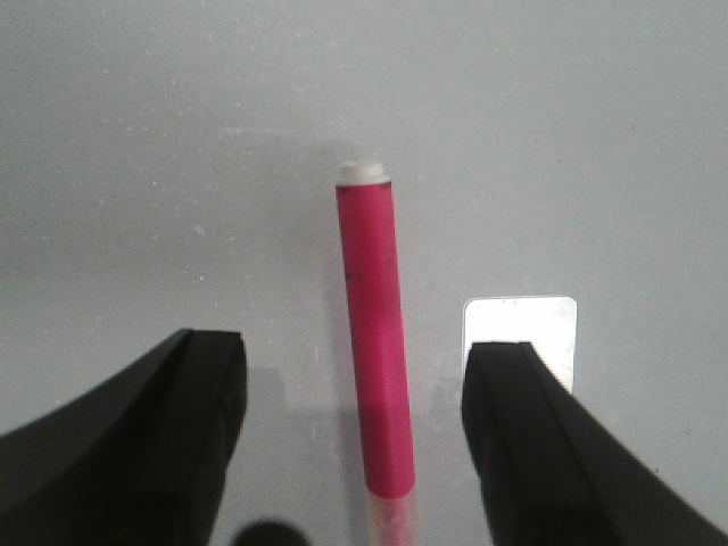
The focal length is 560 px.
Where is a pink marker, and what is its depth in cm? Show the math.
Location: (365, 188)
Endpoints: (354, 356), (404, 351)
Apparent size = √((404 - 354)² + (356 - 351)²) = 50 px
Real size ≈ 1.4 cm
Depth = focal length · real size / apparent size = 560 · 1.4 / 50 = 15.7 cm
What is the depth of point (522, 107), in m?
0.17
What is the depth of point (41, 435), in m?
0.07
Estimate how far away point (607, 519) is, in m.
0.07
